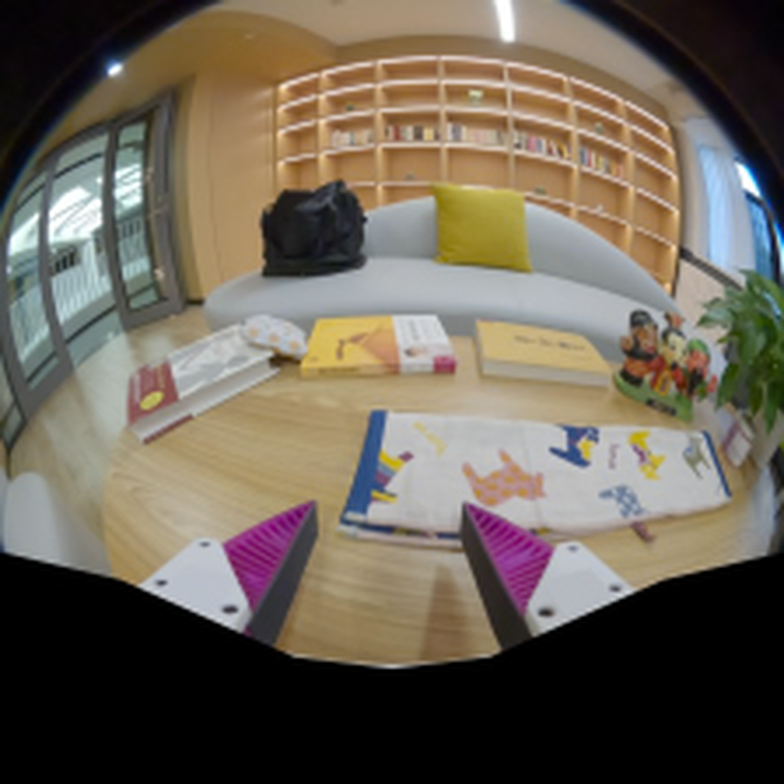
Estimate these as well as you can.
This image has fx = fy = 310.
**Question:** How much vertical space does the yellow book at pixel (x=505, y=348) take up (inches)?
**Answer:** 1.1 inches

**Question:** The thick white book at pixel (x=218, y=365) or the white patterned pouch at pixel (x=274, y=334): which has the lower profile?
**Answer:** the thick white book

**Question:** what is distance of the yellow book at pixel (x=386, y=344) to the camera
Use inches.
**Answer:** 16.6 inches

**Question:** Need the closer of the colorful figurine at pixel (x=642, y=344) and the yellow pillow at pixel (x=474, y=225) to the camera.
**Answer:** the colorful figurine

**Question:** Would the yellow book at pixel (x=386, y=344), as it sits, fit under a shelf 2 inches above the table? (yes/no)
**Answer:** yes

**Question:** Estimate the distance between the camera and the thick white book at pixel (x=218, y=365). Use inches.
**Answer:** 13.5 inches

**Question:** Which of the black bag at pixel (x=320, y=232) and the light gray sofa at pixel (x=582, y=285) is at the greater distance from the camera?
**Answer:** the light gray sofa

